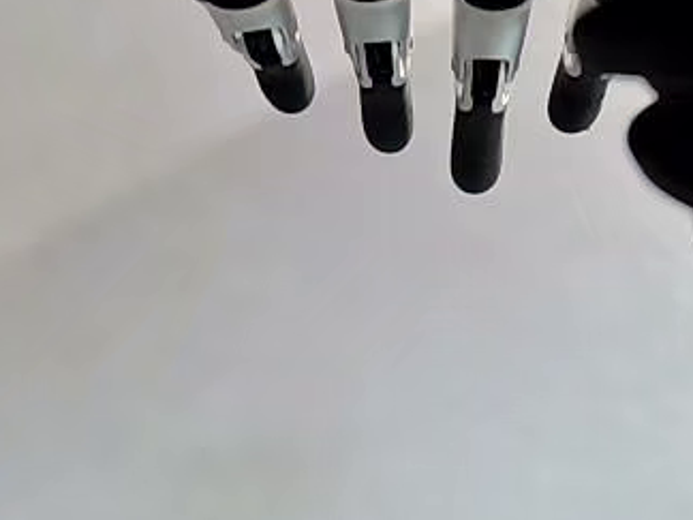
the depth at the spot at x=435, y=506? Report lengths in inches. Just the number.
29.2

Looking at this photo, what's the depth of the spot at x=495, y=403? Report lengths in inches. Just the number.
31.0

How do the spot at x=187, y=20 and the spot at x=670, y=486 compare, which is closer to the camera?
spot at x=670, y=486

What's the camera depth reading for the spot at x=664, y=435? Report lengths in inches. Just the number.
28.8

